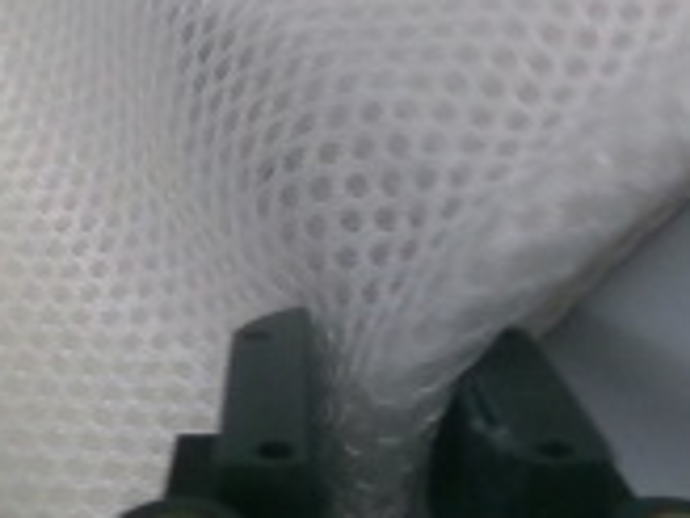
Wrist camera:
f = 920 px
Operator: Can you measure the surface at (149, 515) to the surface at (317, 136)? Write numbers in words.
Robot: fifty-eight millimetres
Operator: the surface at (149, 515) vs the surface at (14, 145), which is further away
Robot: the surface at (14, 145)
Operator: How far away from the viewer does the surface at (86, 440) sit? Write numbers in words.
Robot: one hundred fourteen millimetres
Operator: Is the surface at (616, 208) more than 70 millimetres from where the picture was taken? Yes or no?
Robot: yes
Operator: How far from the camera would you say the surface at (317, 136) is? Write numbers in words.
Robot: one hundred fourteen millimetres
